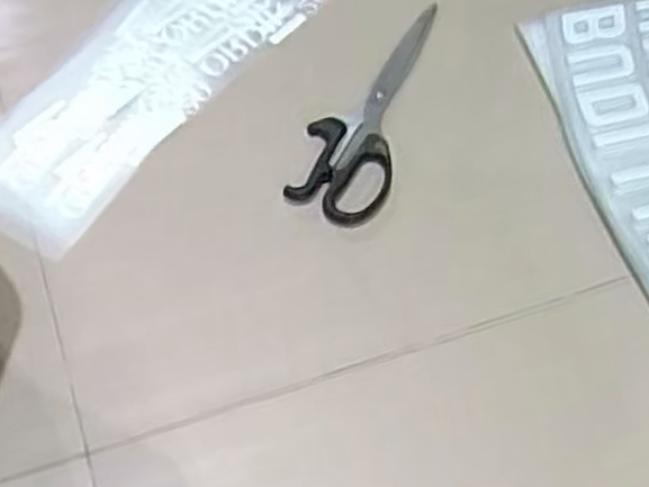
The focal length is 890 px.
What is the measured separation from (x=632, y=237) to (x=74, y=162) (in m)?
0.36

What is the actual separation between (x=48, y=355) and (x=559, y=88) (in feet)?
1.27

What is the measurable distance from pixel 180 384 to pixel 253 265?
8.6 cm

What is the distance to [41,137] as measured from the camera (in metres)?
0.59

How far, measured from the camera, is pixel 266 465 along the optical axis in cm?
49.9

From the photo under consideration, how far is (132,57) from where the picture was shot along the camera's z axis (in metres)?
0.62

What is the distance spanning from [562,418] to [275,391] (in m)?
0.17

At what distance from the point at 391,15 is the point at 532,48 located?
106mm

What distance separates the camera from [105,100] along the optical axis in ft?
1.99

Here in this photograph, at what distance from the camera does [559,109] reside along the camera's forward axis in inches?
24.69

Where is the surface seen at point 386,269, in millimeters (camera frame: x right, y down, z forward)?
(39, 16, 561)

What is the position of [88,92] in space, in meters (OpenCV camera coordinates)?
(-0.164, -0.104, 0.610)

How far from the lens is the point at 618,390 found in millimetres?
528

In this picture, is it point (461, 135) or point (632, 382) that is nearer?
point (632, 382)

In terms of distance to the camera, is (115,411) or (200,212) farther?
(200,212)

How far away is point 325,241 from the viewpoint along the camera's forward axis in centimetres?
56.7

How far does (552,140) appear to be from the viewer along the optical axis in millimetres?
627

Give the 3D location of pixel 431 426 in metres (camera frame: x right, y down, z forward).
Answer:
(0.062, 0.106, 0.516)

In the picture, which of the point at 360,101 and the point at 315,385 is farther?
the point at 360,101

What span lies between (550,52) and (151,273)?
0.33 m

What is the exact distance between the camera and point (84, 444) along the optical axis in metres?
0.49
